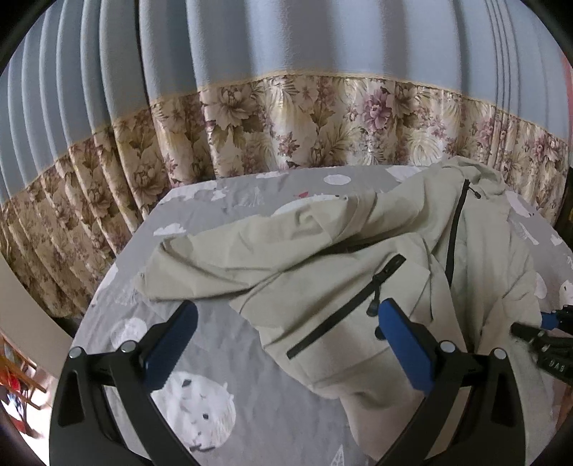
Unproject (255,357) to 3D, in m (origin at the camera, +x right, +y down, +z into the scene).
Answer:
(-0.031, 0.117, 0.188)

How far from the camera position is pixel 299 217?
0.212 metres

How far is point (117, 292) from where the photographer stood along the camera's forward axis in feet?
0.856

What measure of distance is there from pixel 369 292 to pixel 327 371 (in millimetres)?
80

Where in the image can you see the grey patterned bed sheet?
(201, 322)

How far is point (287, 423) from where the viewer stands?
13.3 cm

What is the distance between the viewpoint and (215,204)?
43.8 cm

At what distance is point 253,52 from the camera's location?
408mm

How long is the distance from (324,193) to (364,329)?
304mm

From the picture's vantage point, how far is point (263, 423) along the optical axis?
0.134 metres

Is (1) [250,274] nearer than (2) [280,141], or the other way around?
(1) [250,274]

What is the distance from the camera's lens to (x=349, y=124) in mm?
568

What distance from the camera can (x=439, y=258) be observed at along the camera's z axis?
9.53 inches

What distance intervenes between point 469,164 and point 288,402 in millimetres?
645

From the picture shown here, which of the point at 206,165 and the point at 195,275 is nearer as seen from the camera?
the point at 195,275

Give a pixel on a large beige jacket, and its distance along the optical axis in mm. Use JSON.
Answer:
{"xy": [358, 264], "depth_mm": 200}

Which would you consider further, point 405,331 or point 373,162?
point 373,162

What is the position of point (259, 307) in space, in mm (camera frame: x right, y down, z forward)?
(-25, 64, 189)

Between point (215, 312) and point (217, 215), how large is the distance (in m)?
0.218
